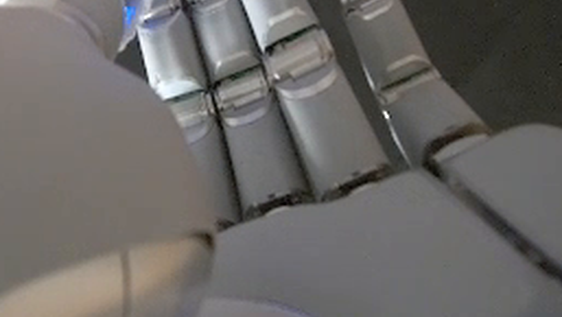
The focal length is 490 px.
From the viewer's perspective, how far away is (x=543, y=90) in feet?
1.361

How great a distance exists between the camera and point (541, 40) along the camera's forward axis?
1.377 feet

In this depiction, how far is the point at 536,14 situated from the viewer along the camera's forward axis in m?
0.424

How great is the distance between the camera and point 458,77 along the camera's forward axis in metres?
0.447

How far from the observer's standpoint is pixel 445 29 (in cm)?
45.8

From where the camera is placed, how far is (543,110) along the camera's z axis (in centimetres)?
41.3
